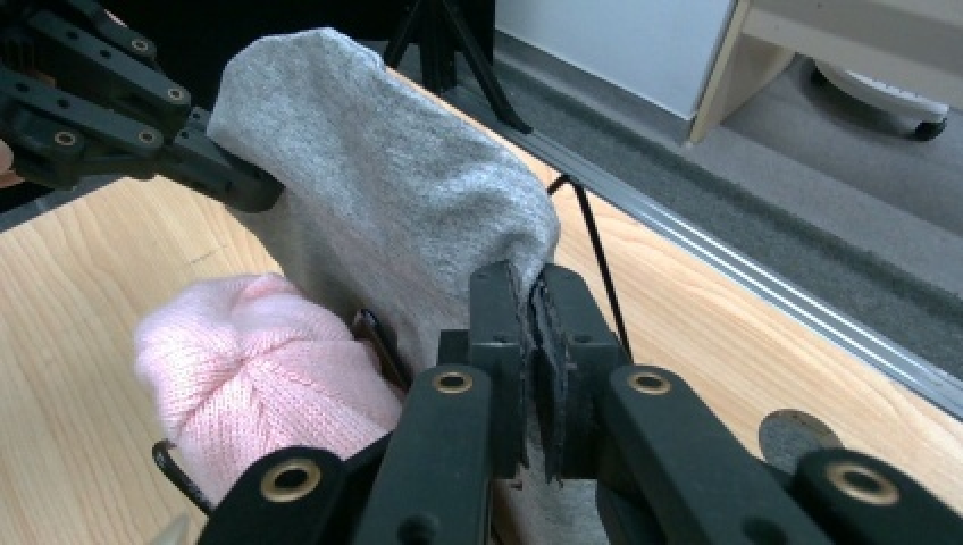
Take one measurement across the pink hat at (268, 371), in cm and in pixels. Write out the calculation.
Actual size: about 5.5 cm
Edges: (161, 426), (348, 332)
Size in pixels = sqrt((348 - 161)^2 + (426 - 332)^2) = 209 px
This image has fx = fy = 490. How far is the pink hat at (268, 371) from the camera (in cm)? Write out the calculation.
Depth = focal length * actual size / size in pixels = 490 * 5.5 / 209 = 12.9 cm
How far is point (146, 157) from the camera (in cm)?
16.8
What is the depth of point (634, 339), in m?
0.340
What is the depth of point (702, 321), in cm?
34.8
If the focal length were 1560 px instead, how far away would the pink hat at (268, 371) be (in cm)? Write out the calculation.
Depth = focal length * actual size / size in pixels = 1560 * 5.5 / 209 = 41.1 cm
